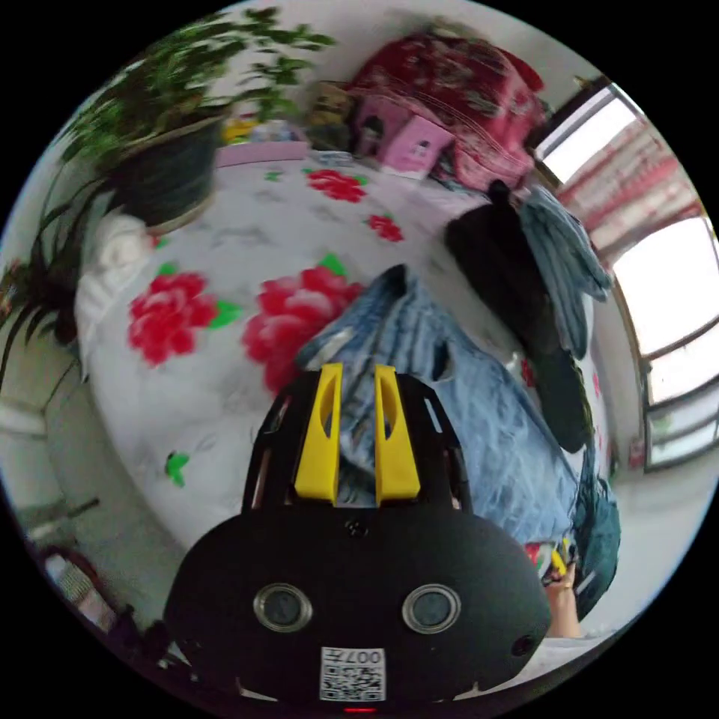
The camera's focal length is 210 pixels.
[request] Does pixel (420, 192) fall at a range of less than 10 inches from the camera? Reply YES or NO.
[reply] NO
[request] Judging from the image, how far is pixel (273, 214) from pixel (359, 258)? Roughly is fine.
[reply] ~7 inches
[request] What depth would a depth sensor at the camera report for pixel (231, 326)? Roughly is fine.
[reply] Its depth is about 9 inches.
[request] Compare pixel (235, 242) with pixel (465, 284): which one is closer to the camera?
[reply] Pixel (235, 242) is the nearer one.
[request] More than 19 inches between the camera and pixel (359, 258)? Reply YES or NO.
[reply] NO
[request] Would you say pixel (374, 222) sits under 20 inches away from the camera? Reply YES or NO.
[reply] YES
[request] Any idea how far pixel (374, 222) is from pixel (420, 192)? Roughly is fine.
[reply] I get 13 inches.
